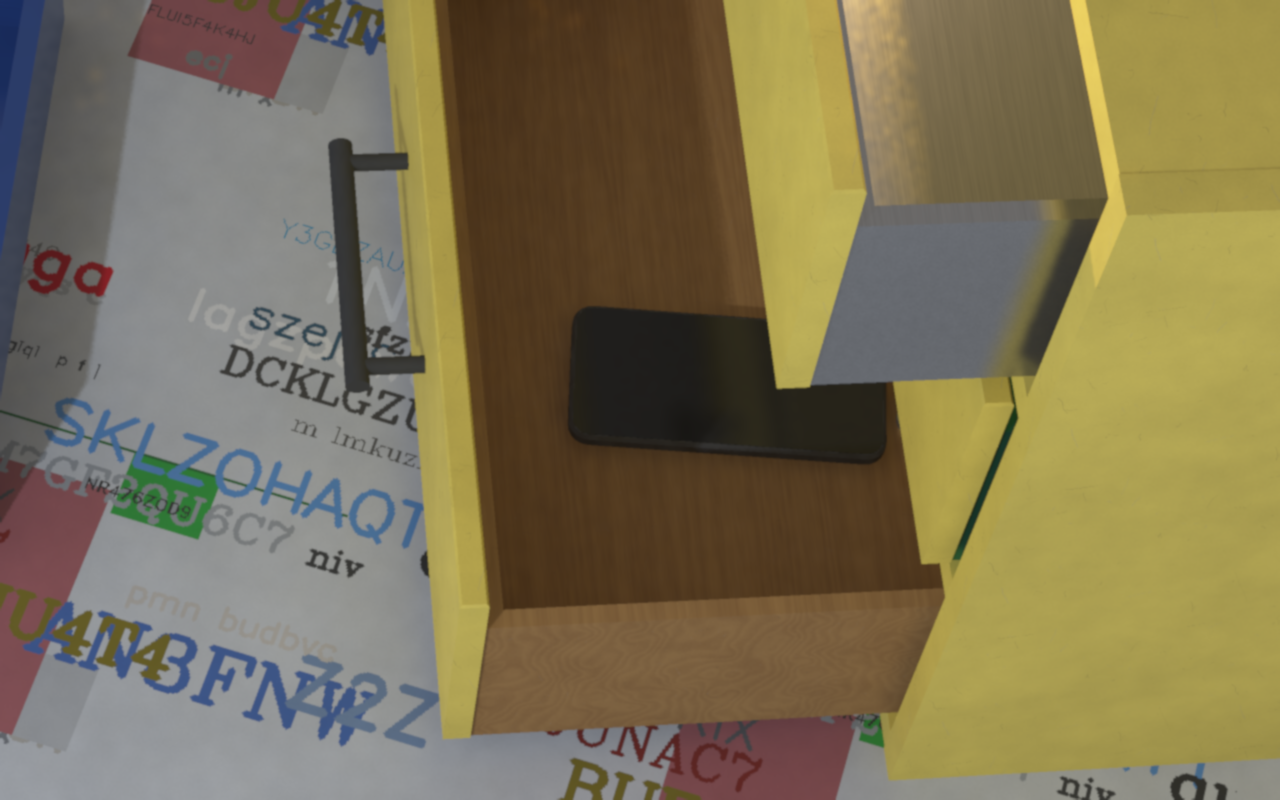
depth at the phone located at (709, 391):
1.6 meters
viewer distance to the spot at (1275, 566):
1.4 meters
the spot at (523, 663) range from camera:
1.5 meters
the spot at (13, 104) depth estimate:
1.6 meters
